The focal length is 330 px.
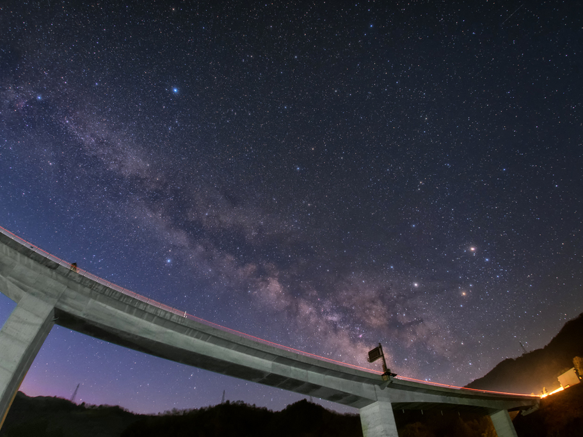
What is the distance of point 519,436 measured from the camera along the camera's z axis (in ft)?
115

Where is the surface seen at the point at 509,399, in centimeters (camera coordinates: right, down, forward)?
(2055, 1714, 3179)

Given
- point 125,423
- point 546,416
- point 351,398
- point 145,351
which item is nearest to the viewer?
point 145,351

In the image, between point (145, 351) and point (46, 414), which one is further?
point (46, 414)

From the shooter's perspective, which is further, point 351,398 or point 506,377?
point 506,377

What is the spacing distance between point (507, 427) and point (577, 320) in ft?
113

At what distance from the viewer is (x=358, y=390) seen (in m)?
19.5

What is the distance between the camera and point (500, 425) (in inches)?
1230

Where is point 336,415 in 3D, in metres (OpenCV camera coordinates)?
(8.14, 36.01, 59.94)

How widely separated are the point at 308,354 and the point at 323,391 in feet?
9.41

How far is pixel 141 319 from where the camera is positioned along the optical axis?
13.9 metres

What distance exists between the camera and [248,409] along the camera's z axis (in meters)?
64.2

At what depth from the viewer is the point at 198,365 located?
15977 mm

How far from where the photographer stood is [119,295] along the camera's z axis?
13.6m

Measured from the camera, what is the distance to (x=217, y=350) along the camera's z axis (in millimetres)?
15447

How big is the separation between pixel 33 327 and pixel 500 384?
8941 centimetres

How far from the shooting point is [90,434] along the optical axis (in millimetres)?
60519

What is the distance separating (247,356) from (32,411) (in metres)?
76.4

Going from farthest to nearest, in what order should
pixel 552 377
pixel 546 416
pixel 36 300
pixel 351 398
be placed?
pixel 552 377 > pixel 546 416 > pixel 351 398 > pixel 36 300

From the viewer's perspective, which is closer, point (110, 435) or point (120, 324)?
point (120, 324)

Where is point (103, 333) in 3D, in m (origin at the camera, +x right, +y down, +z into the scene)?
(-8.16, 4.96, 13.74)

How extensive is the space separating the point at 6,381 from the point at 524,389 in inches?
3178

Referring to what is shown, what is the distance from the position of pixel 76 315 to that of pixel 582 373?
4977cm
